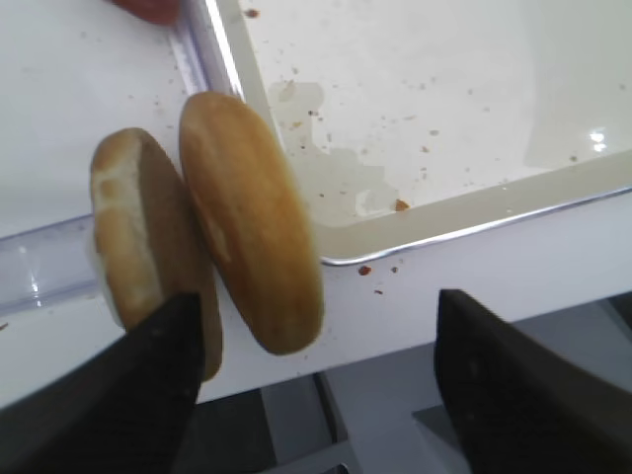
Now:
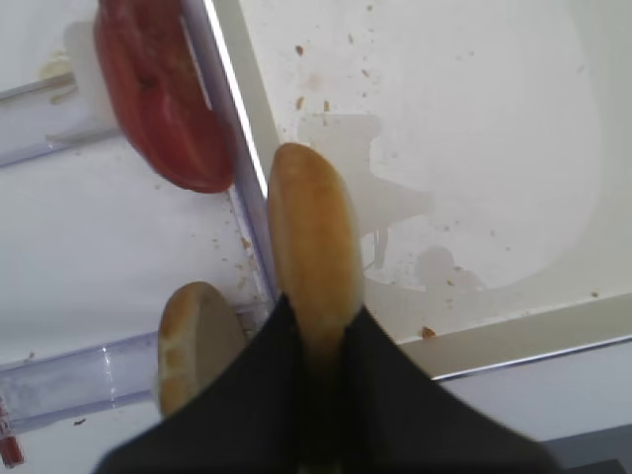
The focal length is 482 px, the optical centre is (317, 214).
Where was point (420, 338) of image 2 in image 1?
[393, 211]
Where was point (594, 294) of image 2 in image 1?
[573, 159]
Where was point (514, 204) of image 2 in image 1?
[496, 57]
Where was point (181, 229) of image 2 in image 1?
[115, 87]
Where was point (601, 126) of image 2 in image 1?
out of view
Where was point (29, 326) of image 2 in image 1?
out of view
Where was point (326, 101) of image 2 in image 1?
out of view
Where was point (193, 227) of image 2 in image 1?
[129, 85]
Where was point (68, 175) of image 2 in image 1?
out of view
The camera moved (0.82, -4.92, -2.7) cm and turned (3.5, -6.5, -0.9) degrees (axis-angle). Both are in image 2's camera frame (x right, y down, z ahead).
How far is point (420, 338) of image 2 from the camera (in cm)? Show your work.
Same point in image 1: (393, 211)
Lens distortion: small
Corrected for the turn = (393, 211) rotated by (-3.5, 6.5, 0.9) degrees = (450, 242)
Parallax in y = 242 - 338 = -96 px
Pixels from centre = 242 - 214 = 28 px
Depth = (focal length * move down - pixels from centre * move ahead) / parallax = (482 * (-4.92) - 28 * (-2.7)) / (-96) = (-2371.44 - (-75.6)) / (-96) = -2295.84 / (-96) = 23.9 cm
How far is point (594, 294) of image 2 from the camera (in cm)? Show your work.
Same point in image 1: (573, 159)
Lens distortion: small
Corrected for the turn = (573, 159) rotated by (-3.5, 6.5, 0.9) degrees = (647, 191)
Parallax in y = 191 - 294 = -103 px
Pixels from centre = 191 - 214 = -23 px
Depth = (focal length * move down - pixels from centre * move ahead) / parallax = (482 * (-4.92) - (-23) * (-2.7)) / (-103) = (-2371.44 - 62.1) / (-103) = -2433.54 / (-103) = 23.6 cm
